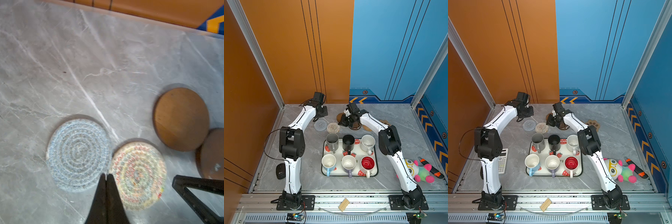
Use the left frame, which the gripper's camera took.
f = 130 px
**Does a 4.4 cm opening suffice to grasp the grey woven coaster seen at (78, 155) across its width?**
No.

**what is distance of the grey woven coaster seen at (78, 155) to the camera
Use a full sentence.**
In camera coordinates, the grey woven coaster seen at (78, 155) has a depth of 20.3 cm.

